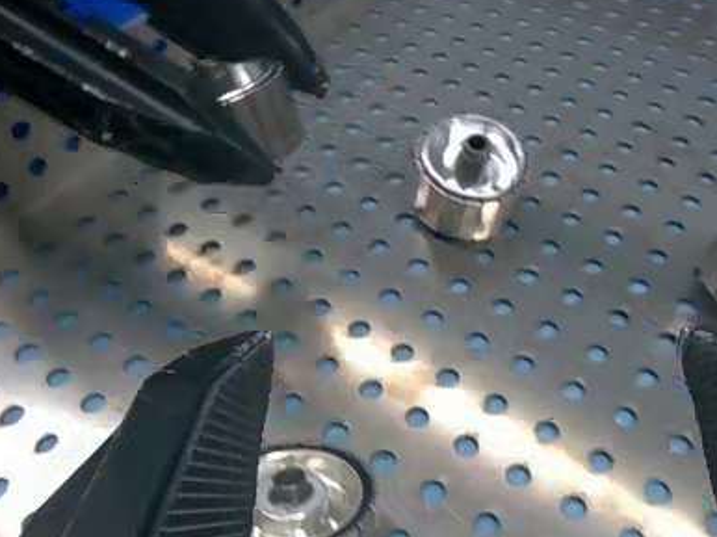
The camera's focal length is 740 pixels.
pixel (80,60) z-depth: 16 cm
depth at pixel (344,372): 21 cm
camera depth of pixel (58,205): 27 cm
